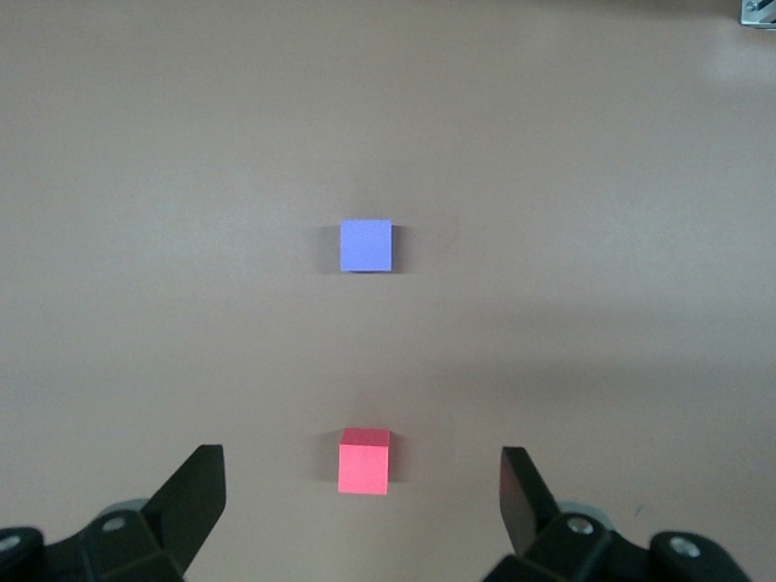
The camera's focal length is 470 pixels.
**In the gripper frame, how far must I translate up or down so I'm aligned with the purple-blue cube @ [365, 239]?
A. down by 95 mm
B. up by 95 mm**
B.

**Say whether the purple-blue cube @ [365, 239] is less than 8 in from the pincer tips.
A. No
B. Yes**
A.

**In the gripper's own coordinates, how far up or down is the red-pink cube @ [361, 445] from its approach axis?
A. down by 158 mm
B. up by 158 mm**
A.

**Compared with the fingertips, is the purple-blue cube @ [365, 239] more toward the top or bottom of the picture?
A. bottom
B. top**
B.

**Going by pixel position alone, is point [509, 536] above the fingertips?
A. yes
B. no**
B.

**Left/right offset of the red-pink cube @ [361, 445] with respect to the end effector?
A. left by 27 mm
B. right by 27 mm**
A.

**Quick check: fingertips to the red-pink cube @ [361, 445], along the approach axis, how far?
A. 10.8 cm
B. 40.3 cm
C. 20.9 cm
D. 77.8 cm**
B.

